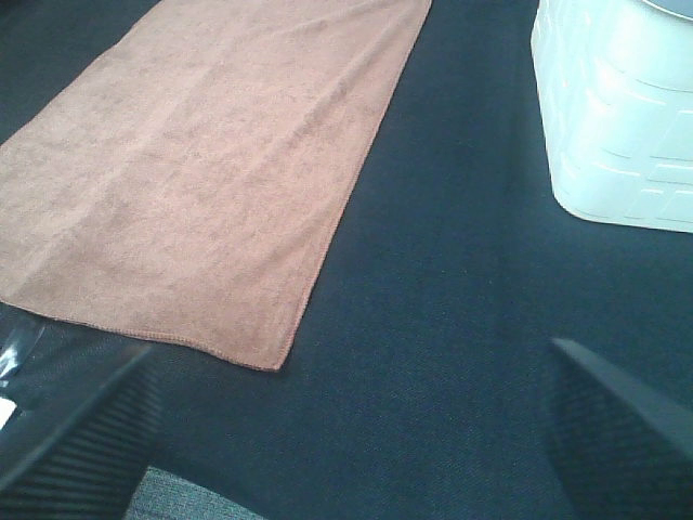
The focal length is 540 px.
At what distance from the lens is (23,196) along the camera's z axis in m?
0.438

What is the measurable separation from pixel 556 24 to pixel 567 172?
5.67 inches

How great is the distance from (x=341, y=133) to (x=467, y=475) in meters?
0.299

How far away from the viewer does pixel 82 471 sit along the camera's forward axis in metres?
0.086

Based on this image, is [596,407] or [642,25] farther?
[642,25]

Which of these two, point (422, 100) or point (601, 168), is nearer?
point (601, 168)

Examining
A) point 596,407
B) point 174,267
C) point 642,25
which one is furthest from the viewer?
point 174,267

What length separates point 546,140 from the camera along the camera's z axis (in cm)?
48.2

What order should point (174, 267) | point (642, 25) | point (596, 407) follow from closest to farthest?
point (596, 407) < point (642, 25) < point (174, 267)

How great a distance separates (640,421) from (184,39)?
58.4cm

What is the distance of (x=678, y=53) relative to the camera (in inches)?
11.72

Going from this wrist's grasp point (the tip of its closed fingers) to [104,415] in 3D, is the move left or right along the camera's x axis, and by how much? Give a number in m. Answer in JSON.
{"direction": "left", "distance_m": 0.041}

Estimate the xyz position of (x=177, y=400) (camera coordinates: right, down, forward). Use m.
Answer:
(-0.106, 0.099, 0.341)

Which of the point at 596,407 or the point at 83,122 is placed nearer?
the point at 596,407

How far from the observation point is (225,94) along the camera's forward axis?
1.702 feet

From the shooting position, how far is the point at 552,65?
47.5 centimetres

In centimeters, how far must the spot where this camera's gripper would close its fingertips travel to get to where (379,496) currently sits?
22.0

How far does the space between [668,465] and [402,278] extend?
32.0cm

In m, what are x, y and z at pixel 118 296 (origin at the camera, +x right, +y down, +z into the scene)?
(-0.161, 0.039, 0.384)

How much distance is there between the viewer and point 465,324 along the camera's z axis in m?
0.375

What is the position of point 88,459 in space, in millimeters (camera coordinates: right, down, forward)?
(-42, 35, 88)

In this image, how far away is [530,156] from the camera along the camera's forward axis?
1.564 ft

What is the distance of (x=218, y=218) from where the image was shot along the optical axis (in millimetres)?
428

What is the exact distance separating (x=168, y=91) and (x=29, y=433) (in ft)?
1.594

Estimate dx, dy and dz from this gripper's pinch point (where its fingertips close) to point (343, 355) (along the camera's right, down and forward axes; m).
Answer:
(-0.002, 0.045, 0.240)

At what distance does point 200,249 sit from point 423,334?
17.7cm

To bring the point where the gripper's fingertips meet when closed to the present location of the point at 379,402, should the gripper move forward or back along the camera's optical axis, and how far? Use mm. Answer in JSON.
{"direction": "forward", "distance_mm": 221}
